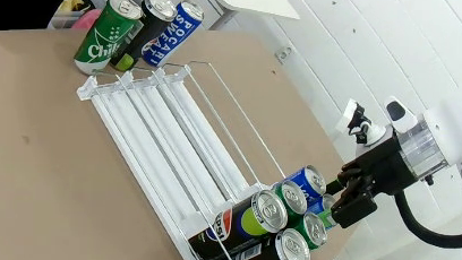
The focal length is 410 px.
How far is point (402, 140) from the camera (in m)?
0.500
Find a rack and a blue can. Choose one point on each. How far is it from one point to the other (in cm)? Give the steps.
Rack: pixel (191, 179), depth ≈ 63.6 cm
Blue can: pixel (307, 179), depth ≈ 59.2 cm
Offset across the image ≈ 17.2 cm
Depth offset = 63.6 − 59.2 = 4.4 cm
Total distance = √(offset across the image² + depth offset²) = √(17.2² + 4.4²) = 17.8 cm
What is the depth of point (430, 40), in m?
1.578
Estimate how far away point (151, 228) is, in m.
0.550
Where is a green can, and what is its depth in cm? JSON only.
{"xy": [309, 225], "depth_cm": 53.0}
